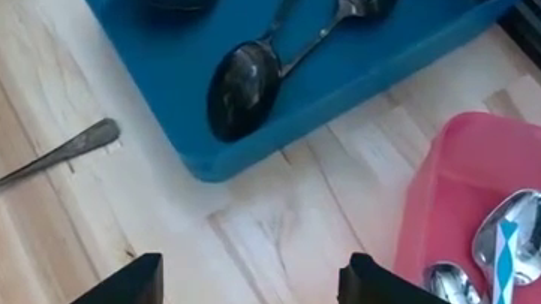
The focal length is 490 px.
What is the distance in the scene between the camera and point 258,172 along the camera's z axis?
31.8 cm

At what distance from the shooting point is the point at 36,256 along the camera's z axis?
28.5cm

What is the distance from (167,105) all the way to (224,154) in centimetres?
8.8

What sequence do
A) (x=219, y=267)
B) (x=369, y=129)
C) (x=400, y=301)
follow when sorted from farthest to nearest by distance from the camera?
1. (x=369, y=129)
2. (x=219, y=267)
3. (x=400, y=301)

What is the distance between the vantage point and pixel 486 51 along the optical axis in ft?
1.192

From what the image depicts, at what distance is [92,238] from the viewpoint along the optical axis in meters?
0.292

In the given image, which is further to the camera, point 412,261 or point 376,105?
point 376,105

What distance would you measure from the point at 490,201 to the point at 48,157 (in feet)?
0.934

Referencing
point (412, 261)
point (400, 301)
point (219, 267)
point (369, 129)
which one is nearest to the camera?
point (400, 301)

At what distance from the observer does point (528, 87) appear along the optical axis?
0.354 metres

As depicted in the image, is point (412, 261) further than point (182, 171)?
No

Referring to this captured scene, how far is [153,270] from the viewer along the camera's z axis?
9.1 cm

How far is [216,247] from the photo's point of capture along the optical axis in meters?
0.297

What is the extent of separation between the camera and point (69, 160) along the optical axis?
0.311 metres

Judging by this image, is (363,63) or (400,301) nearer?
(400,301)

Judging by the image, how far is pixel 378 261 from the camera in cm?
30.1

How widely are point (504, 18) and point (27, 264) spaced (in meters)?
0.360

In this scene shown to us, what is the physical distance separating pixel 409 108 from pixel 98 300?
0.977 ft

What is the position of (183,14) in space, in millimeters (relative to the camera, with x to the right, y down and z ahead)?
(-64, -100, 358)

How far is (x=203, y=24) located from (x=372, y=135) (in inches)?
5.61

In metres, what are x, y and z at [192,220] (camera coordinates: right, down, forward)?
(-0.050, 0.044, 0.302)

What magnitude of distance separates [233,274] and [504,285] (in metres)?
0.154

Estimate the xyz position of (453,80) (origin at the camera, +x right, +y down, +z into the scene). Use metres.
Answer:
(0.122, -0.048, 0.353)
